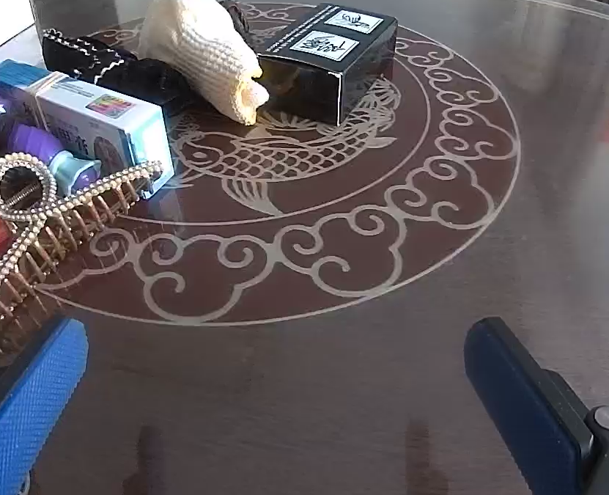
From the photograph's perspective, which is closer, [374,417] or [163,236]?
[374,417]

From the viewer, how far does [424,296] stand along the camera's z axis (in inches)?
6.89

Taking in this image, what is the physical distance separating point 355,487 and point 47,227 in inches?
6.08

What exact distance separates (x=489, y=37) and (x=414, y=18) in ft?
0.235

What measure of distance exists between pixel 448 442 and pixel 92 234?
0.170 meters

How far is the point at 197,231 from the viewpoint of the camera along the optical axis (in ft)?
0.644

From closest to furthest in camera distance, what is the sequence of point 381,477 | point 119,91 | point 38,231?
point 381,477
point 38,231
point 119,91

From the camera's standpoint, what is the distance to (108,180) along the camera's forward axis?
0.181m

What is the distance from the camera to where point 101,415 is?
139mm

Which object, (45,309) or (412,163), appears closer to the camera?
(45,309)

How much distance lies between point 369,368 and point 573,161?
0.182 meters

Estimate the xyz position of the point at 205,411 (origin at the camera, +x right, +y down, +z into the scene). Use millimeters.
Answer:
(-32, 56, 144)

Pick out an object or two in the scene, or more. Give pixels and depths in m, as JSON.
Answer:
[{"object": "pearl comb", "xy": [58, 227], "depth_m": 0.174}, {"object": "black box", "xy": [330, 60], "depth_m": 0.231}]

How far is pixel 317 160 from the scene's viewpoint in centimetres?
22.9

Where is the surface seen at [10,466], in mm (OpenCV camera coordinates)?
(-54, 44, 65)

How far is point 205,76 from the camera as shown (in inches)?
8.94

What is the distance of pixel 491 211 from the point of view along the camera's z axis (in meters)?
0.206

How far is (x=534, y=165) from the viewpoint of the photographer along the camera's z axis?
0.229m
